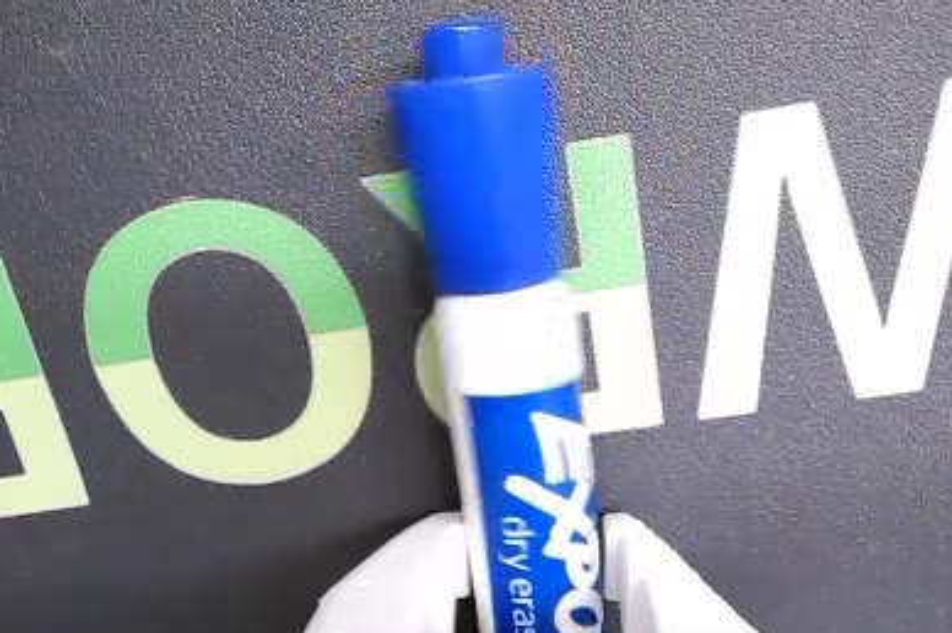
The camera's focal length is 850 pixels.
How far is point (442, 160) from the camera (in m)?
0.10
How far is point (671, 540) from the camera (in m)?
0.12
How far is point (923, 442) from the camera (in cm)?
11.7
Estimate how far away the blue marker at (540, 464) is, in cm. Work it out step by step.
Physical span: about 1.7 cm
Opposite edges: (459, 476), (593, 458)
Span in pixels = sqrt((593 - 459)^2 + (476 - 458)^2) = 135 px
Distance = focal length * physical span / span in pixels = 850 * 1.7 / 135 = 10.7 cm
